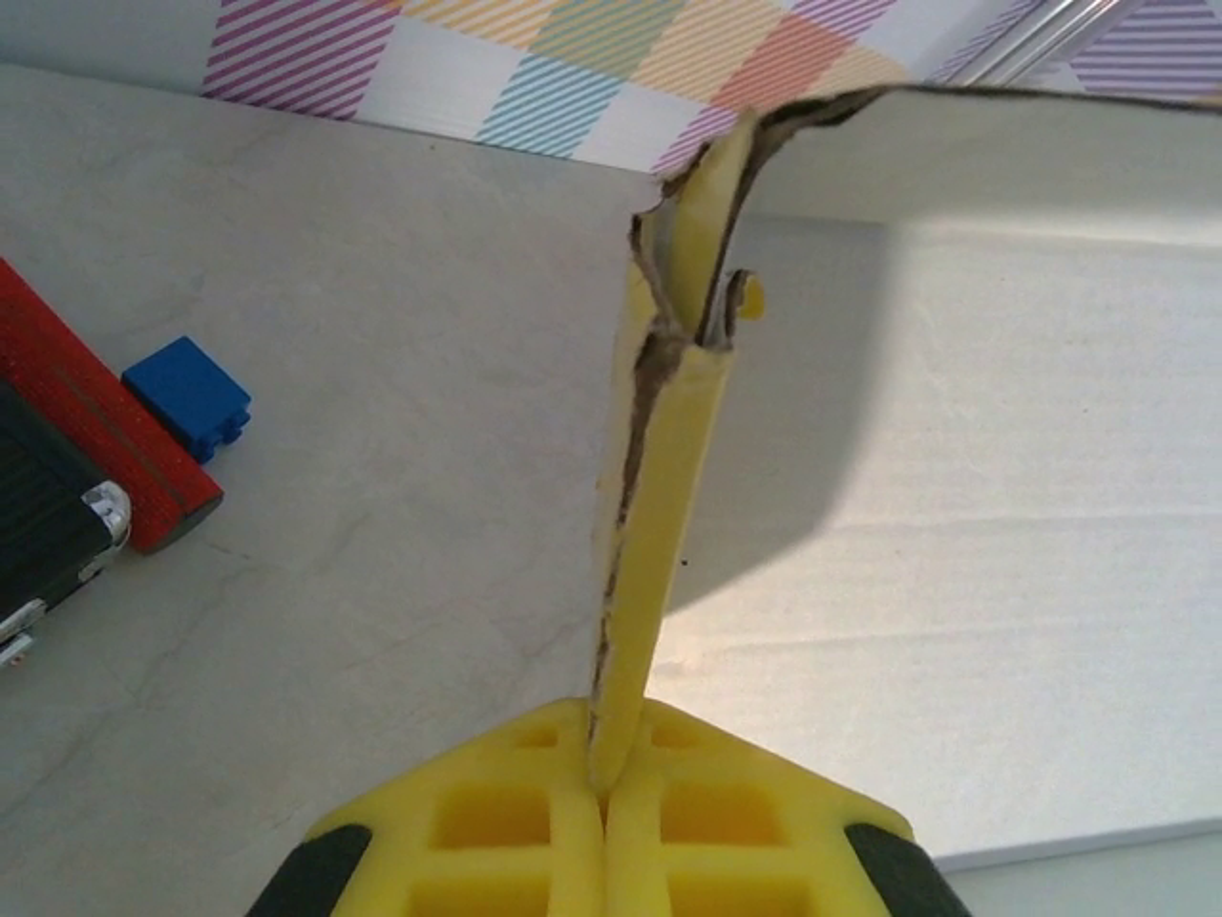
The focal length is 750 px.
**Does a 0.89 inches opening suffice to grasp the small blue block across its width? Format: JSON**
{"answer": false}

**In the real world, how long is the small blue block (inches)? Format: JSON**
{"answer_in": 1.9}

